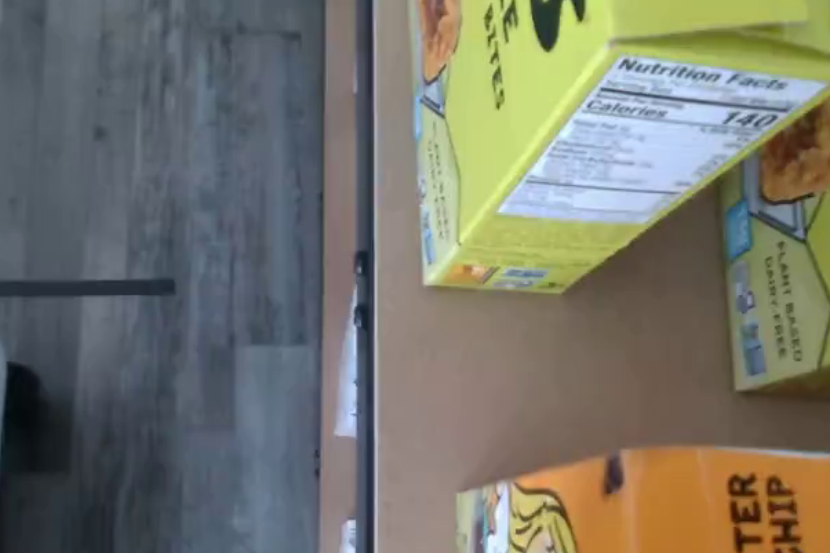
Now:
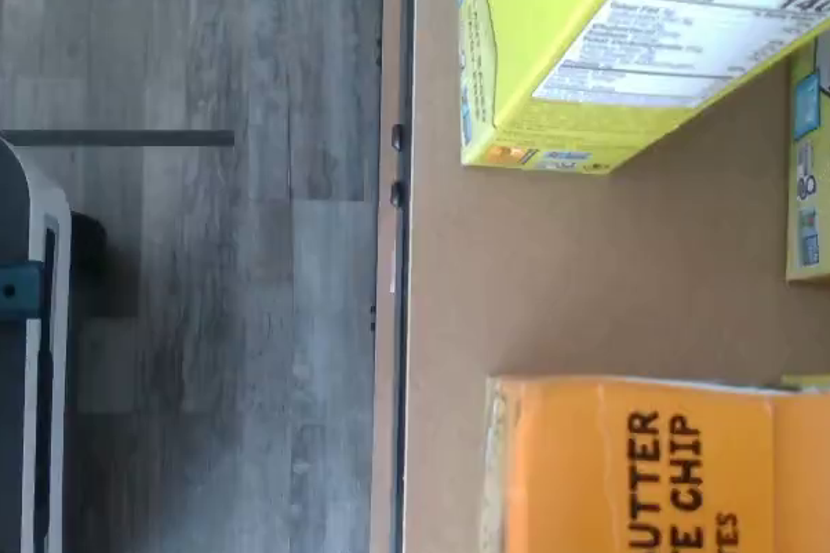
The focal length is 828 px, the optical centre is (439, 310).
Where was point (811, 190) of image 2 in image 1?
[751, 305]
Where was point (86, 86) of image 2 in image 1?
[26, 238]
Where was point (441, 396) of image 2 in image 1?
[411, 515]
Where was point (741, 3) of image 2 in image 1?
[688, 119]
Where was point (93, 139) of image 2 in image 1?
[30, 291]
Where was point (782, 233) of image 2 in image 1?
[727, 346]
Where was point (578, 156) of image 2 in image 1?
[536, 274]
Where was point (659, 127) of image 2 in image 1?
[612, 243]
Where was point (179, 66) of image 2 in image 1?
[123, 219]
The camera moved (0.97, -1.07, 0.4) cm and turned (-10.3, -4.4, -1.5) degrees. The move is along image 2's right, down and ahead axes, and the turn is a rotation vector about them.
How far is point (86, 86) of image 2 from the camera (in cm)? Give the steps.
Match in image 1: (26, 238)
Lens distortion: small
Corrected for the turn = (26, 238) rotated by (10.3, 4.4, 1.5) degrees = (95, 79)
Disparity in x = 95 - 86 = 9 px, too small to triangulate
Depth by eye: about 97.8 cm
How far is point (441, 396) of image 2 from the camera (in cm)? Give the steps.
Match in image 1: (411, 515)
Lens distortion: small
Corrected for the turn = (411, 515) rotated by (10.3, 4.4, 1.5) degrees = (471, 362)
Disparity in y = 362 - 396 = -34 px
Pixels from centre = 362 - 310 = 52 px
Depth = (focal length * move down - pixels from centre * move ahead) / disparity = (828 * (-1.07) - 52 * 0.4) / (-34) = (-885.96 - 20.8) / (-34) = -906.76 / (-34) = 26.7 cm
